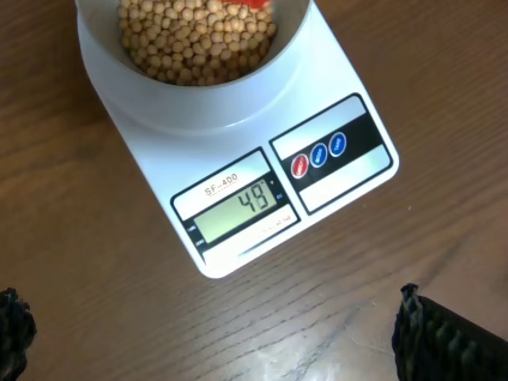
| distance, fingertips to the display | 0.159 m. |
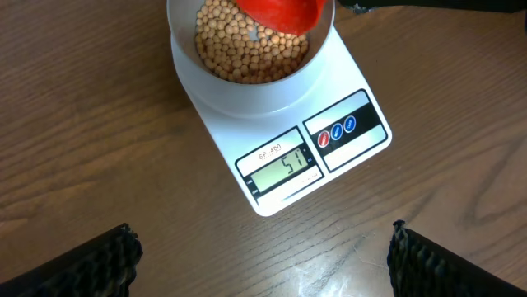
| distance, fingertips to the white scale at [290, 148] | 0.159 m. |
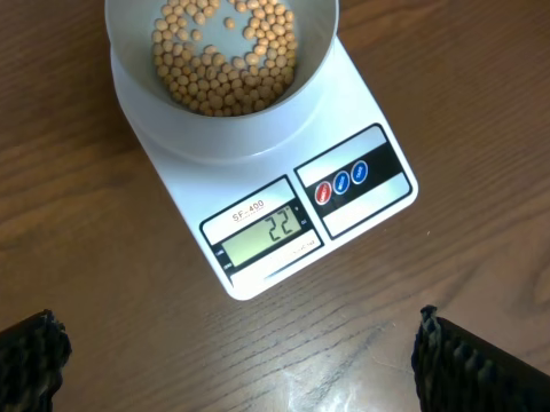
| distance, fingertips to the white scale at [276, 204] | 0.161 m. |
